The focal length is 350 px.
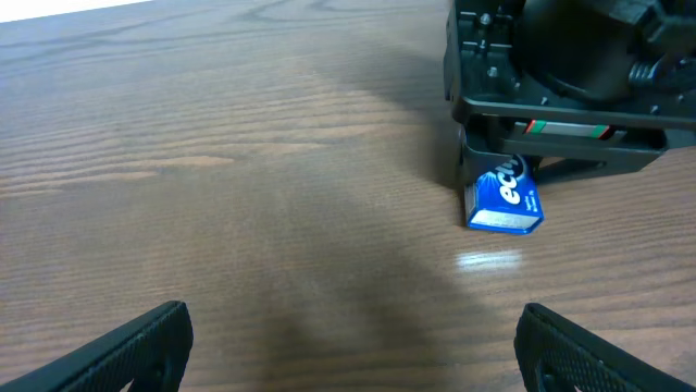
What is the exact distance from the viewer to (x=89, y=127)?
0.32 m

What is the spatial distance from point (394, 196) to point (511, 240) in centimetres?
8.1

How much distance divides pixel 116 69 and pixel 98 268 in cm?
25.2

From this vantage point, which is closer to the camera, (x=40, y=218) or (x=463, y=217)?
(x=463, y=217)

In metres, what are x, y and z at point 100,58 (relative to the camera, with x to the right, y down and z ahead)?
(-0.283, -0.157, 0.395)

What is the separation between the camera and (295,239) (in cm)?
23.5

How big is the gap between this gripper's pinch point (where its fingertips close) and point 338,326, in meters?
0.11

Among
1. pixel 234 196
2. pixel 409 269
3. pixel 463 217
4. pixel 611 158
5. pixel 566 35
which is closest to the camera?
pixel 566 35

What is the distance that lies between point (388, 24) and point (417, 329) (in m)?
0.33

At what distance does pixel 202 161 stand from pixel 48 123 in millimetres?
175

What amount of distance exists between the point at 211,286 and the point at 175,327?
0.14m

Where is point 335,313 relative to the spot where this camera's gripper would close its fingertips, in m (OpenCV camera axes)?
(-0.008, 0.033, 0.109)

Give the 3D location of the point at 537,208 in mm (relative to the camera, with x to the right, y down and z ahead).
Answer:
(107, 7, 201)

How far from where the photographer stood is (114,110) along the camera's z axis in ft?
1.10

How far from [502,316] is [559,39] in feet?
0.47

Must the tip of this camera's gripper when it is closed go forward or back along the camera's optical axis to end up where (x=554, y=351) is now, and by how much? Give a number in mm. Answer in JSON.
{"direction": "back", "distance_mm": 17}

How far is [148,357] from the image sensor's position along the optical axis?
0.08 metres

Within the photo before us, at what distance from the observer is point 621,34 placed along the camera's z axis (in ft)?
0.36

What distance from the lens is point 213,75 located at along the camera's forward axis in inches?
14.07

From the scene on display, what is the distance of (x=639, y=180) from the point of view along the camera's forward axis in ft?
0.81

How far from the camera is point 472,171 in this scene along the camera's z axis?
191mm

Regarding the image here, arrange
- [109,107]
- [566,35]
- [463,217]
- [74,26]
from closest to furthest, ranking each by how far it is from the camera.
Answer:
[566,35], [463,217], [109,107], [74,26]

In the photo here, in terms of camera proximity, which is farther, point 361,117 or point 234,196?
point 361,117

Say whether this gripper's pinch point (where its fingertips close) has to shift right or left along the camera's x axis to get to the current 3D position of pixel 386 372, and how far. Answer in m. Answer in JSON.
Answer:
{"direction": "right", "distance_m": 0.020}

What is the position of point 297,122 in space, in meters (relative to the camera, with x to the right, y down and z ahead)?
(-0.046, -0.064, 0.306)

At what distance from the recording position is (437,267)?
217 mm

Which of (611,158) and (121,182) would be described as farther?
(121,182)
